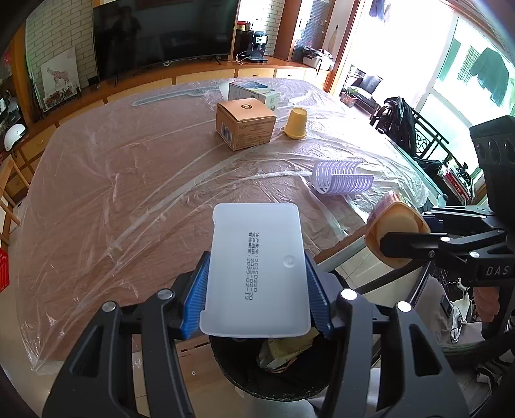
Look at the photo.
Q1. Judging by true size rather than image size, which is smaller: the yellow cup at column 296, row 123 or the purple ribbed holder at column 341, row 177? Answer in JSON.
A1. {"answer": "yellow cup"}

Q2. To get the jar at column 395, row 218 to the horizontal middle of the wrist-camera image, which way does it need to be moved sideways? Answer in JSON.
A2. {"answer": "left"}

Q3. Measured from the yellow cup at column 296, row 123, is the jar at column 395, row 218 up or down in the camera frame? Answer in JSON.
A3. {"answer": "down"}

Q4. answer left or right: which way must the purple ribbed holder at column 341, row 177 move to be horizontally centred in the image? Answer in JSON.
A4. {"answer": "left"}

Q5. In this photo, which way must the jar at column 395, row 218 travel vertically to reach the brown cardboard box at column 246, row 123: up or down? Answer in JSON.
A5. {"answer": "up"}

